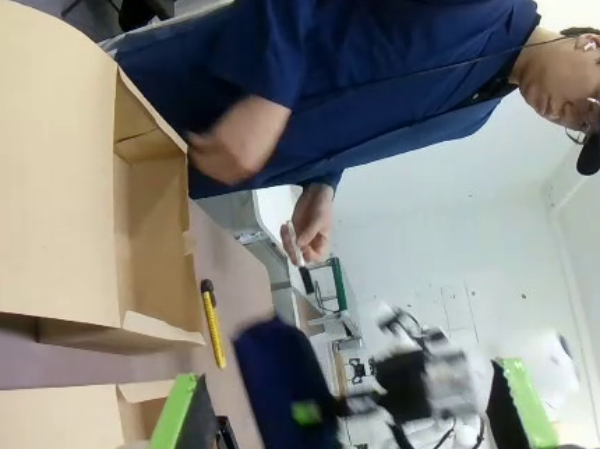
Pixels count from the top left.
Distance from camera to the spot at (480, 293) minus distance to the spot at (123, 308): what is it, in inches? Return JSON.
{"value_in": 115.1}
I want to know how far the spot at (501, 48) is from the spot at (341, 427). Report lengths in inches. Return JSON.
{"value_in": 22.8}
Judge whether the spot at (341, 427) lies more than 50 inches away from the camera. Return JSON.
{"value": false}
Distance, the spot at (123, 308) to the spot at (297, 396), in inches? Return JSON.
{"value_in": 9.9}
What's the camera depth reading for the spot at (501, 48), in inches? Return JSON.
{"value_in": 26.5}
Depth reading at the spot at (161, 336), in inches? Return JSON.
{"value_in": 16.0}
